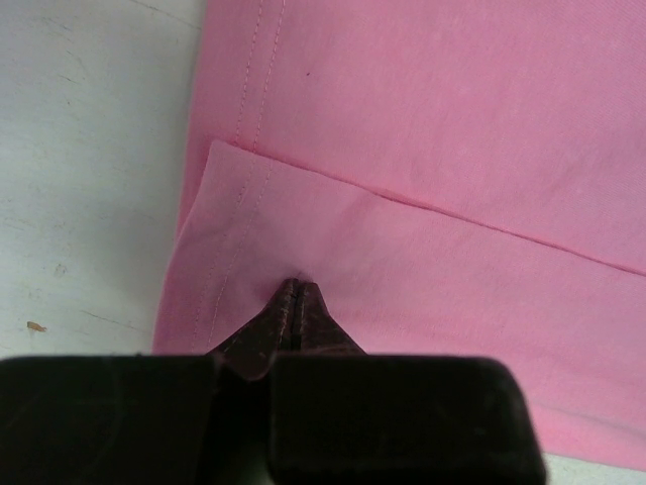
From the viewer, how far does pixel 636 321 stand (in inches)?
6.45

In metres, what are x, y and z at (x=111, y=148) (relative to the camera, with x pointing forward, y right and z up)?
(0.130, -0.067, 0.032)

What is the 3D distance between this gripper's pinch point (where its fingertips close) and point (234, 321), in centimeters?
3.0

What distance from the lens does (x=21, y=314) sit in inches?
5.98

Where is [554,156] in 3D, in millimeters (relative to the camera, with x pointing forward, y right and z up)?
(136, 83, 31)

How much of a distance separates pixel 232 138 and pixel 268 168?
0.049 ft

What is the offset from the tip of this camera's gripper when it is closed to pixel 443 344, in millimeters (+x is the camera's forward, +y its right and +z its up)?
(16, 59, -24)

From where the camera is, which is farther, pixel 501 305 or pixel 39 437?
pixel 501 305

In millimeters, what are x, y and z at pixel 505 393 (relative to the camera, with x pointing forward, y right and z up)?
(33, 16, -12)

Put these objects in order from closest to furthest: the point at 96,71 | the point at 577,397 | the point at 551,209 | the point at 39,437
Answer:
the point at 39,437 < the point at 96,71 < the point at 551,209 < the point at 577,397

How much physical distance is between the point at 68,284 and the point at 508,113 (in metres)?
0.168

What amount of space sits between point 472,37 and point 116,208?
130mm

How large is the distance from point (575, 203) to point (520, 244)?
23 millimetres

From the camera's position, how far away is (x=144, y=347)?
6.30 inches

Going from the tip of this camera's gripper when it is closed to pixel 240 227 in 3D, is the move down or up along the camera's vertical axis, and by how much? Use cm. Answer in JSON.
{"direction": "up", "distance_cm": 2.3}

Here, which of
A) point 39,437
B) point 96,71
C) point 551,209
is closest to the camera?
point 39,437

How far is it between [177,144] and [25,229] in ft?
0.211

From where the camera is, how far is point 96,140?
128 millimetres

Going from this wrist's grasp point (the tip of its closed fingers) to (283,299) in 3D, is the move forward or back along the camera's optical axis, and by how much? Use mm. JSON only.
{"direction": "back", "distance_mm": 29}

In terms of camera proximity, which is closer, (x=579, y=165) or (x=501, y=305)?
(x=579, y=165)

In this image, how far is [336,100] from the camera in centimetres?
12.7

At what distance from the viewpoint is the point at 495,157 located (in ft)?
0.444

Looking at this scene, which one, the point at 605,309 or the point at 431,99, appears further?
the point at 605,309

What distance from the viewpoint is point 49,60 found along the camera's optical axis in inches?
4.68

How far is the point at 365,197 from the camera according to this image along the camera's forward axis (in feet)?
0.454

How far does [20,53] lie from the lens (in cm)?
11.8

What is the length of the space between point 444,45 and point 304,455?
0.127 meters
